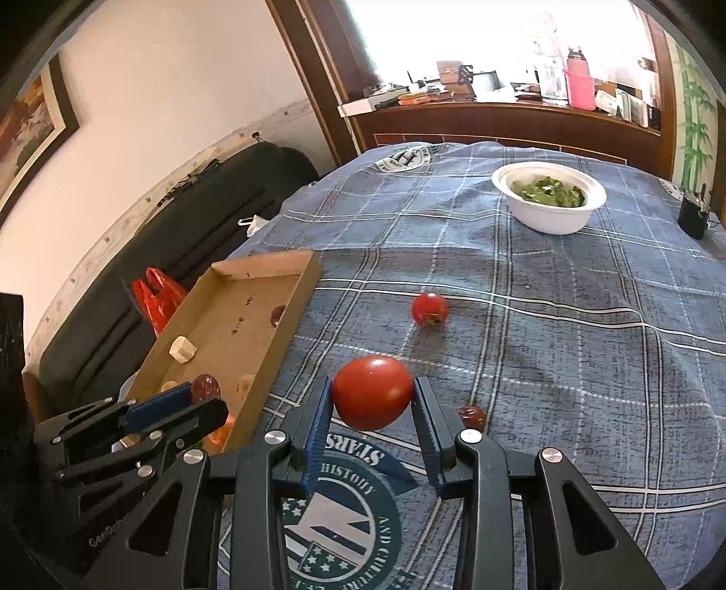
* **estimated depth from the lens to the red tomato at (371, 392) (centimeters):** 11
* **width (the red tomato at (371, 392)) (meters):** 0.03
